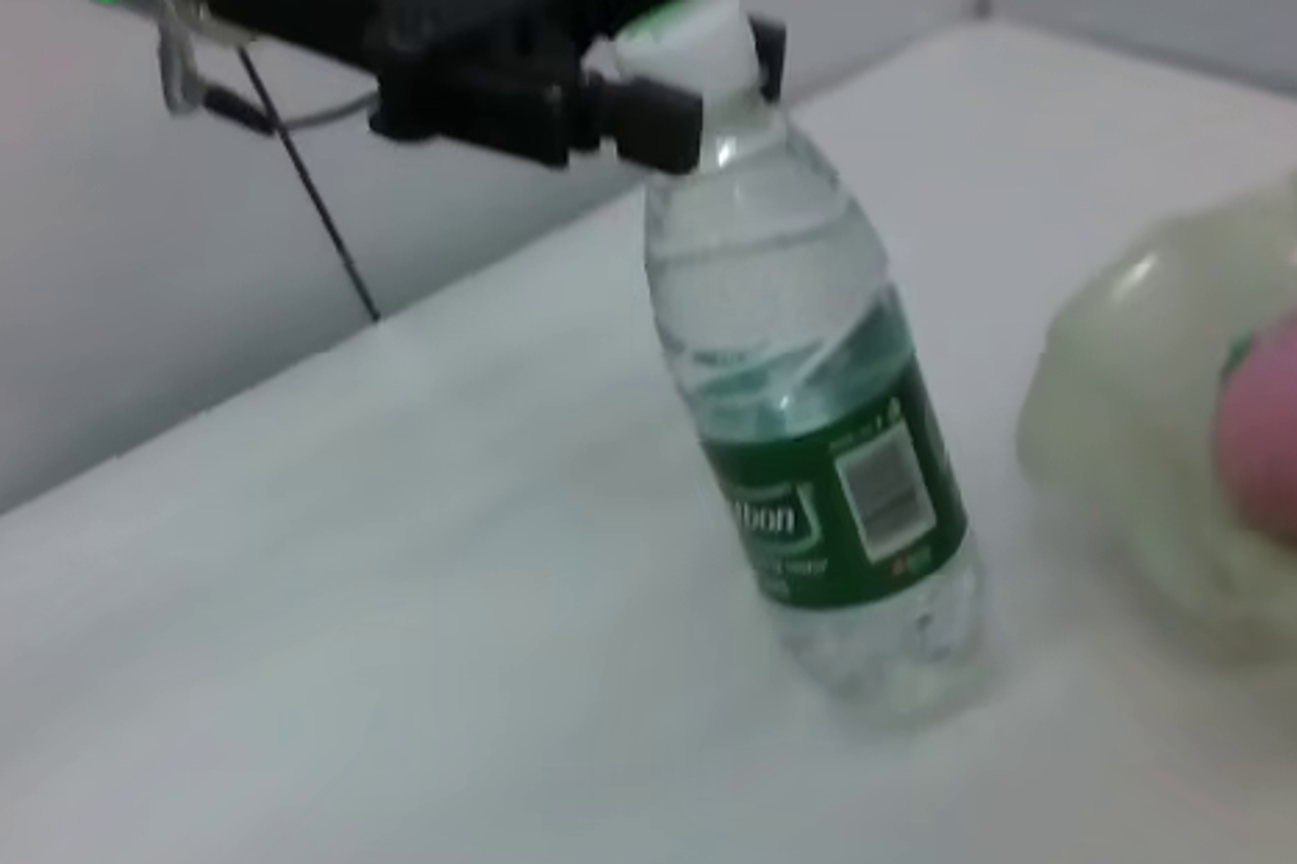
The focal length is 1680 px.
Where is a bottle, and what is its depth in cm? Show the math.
Position in the image: (787, 340)
Edge pixels: (683, 395), (905, 324)
Size in pixels = √((905 - 683)² + (395 - 324)²) = 233 px
True size ≈ 5.7 cm
Depth = focal length × true size / size in pixels = 1680 × 5.7 / 233 = 41.1 cm
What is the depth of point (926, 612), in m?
0.44
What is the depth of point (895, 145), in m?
0.78
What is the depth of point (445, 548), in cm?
63.1
